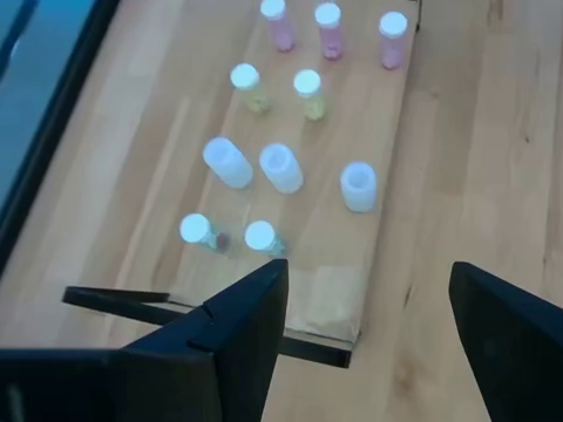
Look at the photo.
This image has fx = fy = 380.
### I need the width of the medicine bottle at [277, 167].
1.3 inches

